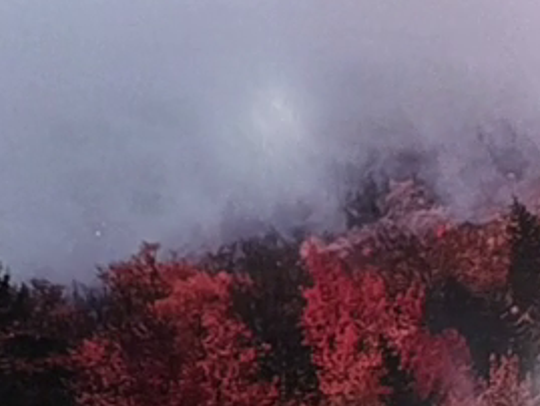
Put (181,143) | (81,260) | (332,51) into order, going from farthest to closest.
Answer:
(332,51), (181,143), (81,260)

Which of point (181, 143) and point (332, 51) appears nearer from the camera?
point (181, 143)

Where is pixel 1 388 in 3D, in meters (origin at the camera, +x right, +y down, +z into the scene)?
(-0.061, 0.044, 0.152)

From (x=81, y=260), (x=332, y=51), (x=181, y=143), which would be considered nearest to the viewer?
(x=81, y=260)

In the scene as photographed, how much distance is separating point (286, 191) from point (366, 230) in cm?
2.7

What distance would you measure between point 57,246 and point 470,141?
0.433 feet

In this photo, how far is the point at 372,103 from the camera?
220mm

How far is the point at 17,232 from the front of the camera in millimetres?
168

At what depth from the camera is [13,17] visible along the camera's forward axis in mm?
187

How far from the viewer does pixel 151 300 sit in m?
0.182

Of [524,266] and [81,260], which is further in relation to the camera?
[524,266]

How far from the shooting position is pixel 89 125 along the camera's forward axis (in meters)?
0.189

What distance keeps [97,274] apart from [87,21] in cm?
7.5

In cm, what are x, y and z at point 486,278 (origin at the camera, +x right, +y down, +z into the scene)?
(6.8, 2.4, 21.6)

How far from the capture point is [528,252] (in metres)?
0.220

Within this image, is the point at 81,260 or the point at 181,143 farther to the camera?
the point at 181,143

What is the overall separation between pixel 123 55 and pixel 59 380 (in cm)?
9.5

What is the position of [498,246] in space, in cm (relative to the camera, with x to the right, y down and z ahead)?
(7.3, 1.4, 21.9)

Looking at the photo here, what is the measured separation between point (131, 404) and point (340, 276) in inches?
2.78

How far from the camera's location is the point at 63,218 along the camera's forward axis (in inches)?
6.95

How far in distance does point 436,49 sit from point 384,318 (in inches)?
3.54

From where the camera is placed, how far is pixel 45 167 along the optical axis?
7.03 inches

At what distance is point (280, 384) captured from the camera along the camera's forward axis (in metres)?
0.189
